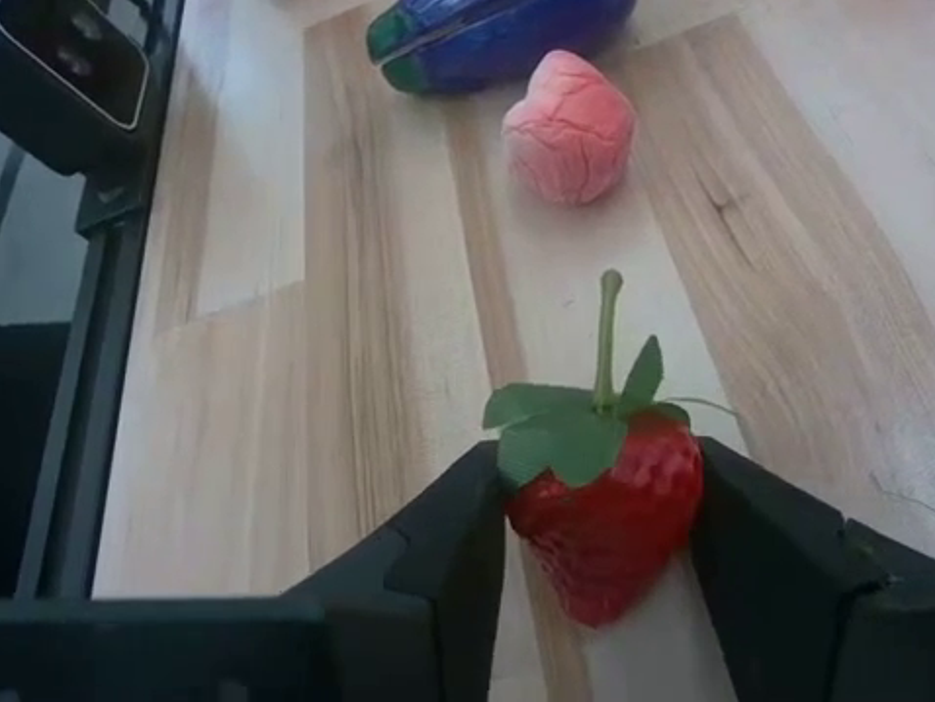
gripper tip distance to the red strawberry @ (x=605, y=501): 1.9 centimetres
